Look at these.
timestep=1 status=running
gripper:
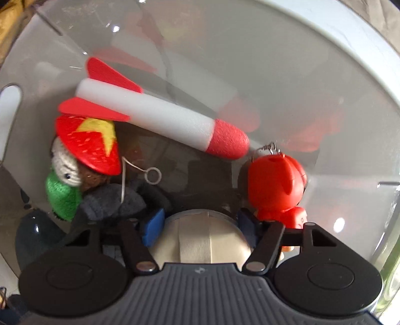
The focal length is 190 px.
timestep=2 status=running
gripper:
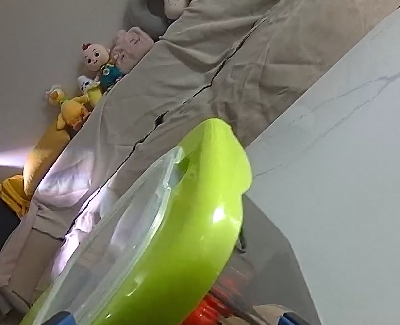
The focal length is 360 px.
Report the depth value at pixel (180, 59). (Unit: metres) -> Approx. 1.599 m.
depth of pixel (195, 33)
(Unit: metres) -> Approx. 1.539 m.
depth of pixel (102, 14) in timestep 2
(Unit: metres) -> Approx. 1.739 m.
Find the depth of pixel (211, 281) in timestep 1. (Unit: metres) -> Approx. 0.053 m.
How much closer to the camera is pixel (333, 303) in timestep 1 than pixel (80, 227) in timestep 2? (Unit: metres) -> 1.337 m.
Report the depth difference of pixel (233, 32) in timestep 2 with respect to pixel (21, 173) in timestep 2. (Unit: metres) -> Approx. -0.527 m.
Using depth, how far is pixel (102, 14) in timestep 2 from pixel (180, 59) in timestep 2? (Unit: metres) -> Approx. 0.536 m.
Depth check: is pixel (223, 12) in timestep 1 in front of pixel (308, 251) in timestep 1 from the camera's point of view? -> No.
